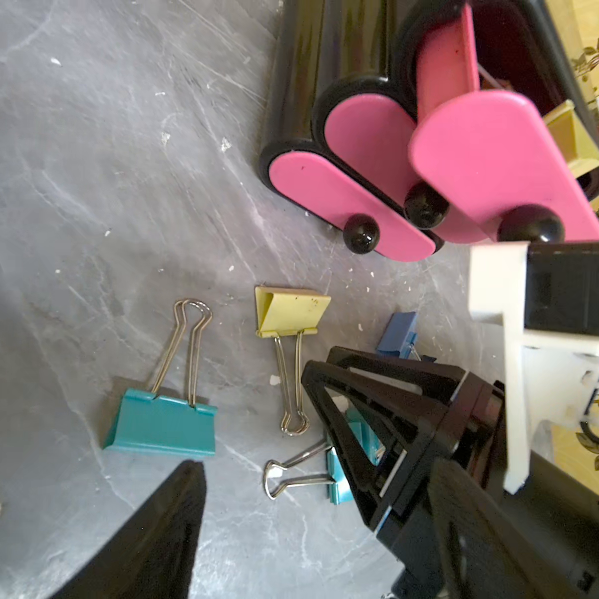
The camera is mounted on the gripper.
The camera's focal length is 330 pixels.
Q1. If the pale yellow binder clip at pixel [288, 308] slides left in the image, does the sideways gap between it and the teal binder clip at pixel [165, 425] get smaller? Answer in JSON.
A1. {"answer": "yes"}

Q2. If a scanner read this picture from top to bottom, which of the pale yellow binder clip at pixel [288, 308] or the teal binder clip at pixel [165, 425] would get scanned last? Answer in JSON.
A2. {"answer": "the teal binder clip"}

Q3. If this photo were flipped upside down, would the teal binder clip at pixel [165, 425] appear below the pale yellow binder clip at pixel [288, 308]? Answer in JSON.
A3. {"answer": "no"}

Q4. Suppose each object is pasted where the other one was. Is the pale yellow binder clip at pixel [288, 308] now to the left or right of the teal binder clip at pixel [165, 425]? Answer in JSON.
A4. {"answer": "left"}

